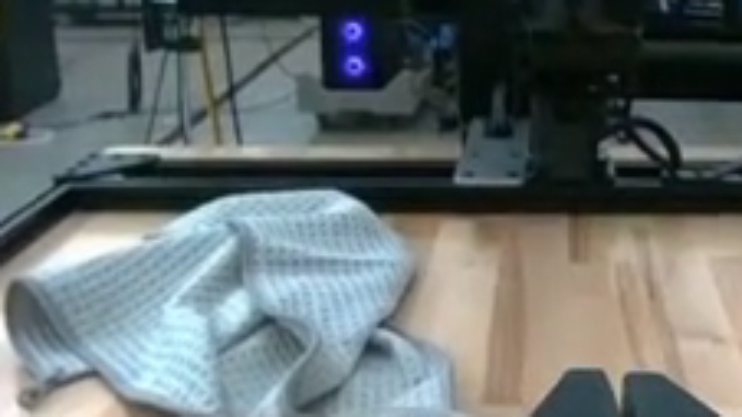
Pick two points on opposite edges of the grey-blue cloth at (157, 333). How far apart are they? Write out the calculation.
True size ≈ 20.2 cm
Edge pixels: (22, 358), (404, 289)
Size in pixels = √((404 − 22)² + (358 − 289)²) = 388 px
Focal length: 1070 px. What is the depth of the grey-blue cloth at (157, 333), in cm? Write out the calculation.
Distance from the camera = focal length × true size / size in pixels = 1070 × 20.2 / 388 = 55.7 cm
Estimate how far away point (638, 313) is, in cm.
61.8
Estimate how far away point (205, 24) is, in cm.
119.7
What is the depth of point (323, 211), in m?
0.66
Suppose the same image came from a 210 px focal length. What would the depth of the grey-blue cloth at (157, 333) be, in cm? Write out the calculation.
Distance from the camera = focal length × true size / size in pixels = 210 × 20.2 / 388 = 10.9 cm
